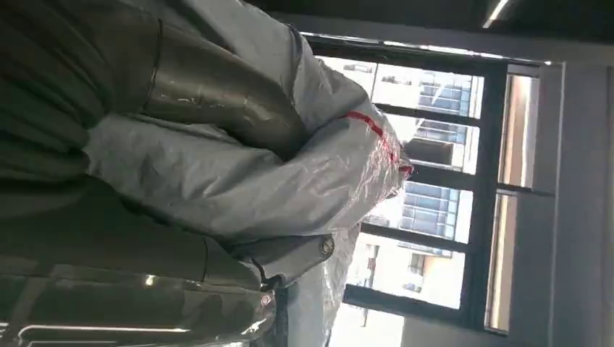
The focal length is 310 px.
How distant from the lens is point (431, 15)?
1.266 ft

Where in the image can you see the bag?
(238, 173)

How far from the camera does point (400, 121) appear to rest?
2.736 meters

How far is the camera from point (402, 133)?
2714 mm
